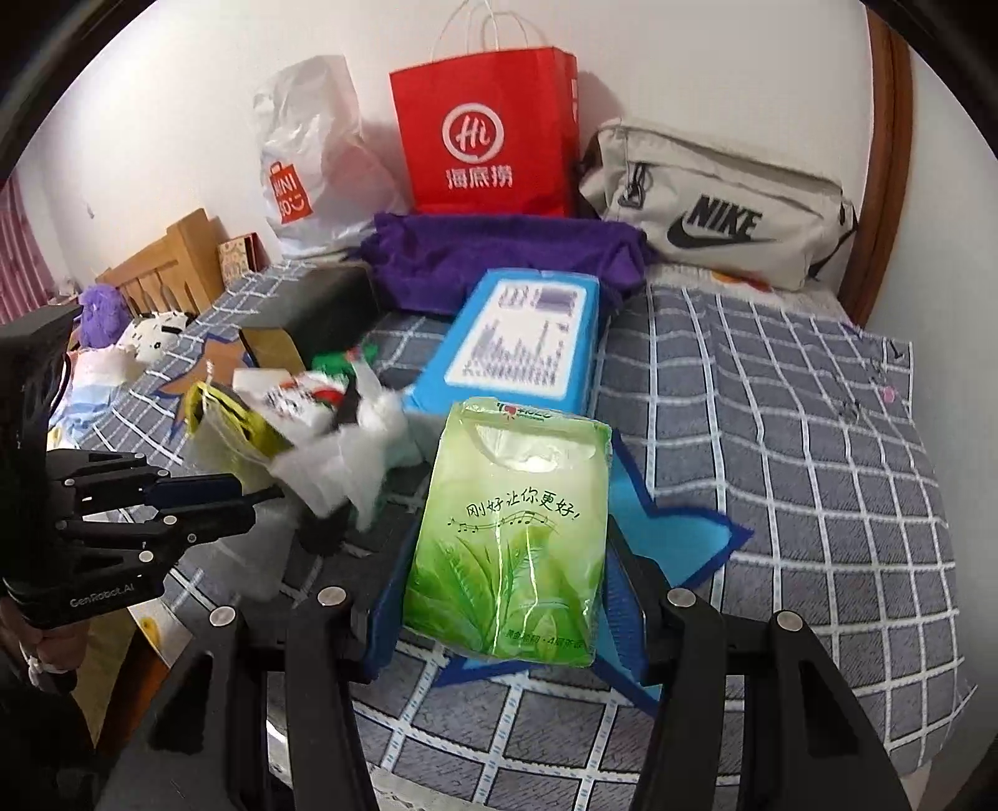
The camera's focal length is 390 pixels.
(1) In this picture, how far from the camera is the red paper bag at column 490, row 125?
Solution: 0.373 m
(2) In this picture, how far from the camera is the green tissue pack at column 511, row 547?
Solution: 0.096 m
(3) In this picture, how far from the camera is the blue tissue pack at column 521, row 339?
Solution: 0.218 m
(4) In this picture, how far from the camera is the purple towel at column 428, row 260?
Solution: 0.421 m
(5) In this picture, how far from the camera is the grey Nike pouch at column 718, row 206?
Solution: 0.343 m
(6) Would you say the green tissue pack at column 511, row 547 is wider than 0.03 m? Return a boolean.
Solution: True
